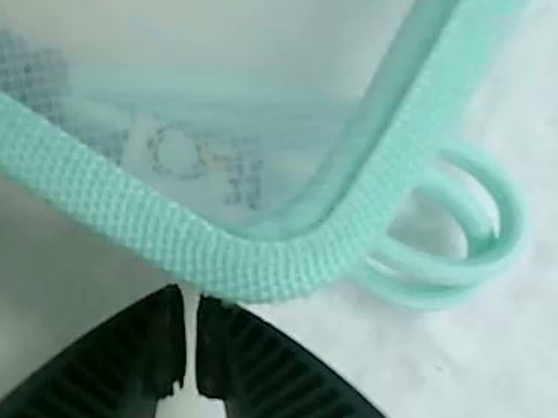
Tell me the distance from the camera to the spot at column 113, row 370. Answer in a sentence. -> From where the picture was taken, the spot at column 113, row 370 is about 11.1 centimetres away.
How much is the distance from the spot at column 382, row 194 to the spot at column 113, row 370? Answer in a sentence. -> Taking depth into account, the spot at column 382, row 194 and the spot at column 113, row 370 are 5.5 centimetres apart.
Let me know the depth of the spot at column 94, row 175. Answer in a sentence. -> The spot at column 94, row 175 appears at a camera distance of 10.9 centimetres.
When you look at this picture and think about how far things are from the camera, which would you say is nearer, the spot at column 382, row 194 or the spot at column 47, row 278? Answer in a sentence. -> Measured from the camera, the closer of the spot at column 382, row 194 and the spot at column 47, row 278 is the spot at column 382, row 194.
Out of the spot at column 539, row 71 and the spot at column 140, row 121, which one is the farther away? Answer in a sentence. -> Ranking the spot at column 539, row 71 and the spot at column 140, row 121 by depth, the farther comes out as the spot at column 539, row 71.
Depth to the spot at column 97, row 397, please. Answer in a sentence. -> Judging by eye, the spot at column 97, row 397 is 10.4 centimetres from the camera.
